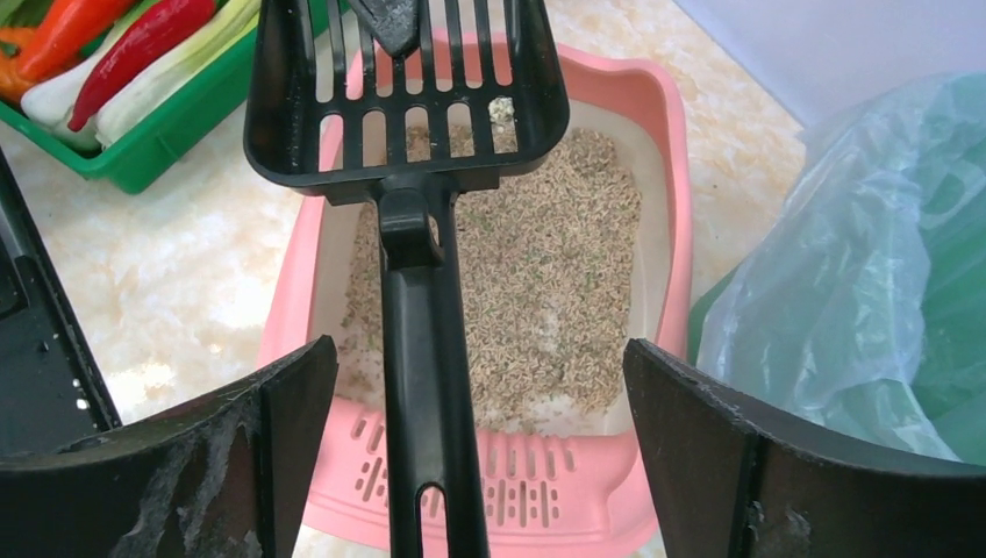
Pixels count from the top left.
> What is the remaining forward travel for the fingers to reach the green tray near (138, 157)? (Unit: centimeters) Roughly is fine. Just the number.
27
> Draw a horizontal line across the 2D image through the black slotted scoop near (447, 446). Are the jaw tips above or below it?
above
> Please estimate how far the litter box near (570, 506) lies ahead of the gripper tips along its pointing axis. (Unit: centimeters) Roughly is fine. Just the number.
1
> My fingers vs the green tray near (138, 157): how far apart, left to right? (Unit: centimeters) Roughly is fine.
left 29
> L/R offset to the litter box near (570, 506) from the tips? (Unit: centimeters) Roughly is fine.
right 5
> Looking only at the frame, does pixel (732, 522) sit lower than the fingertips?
yep
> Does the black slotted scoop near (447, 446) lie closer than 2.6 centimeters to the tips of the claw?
nope
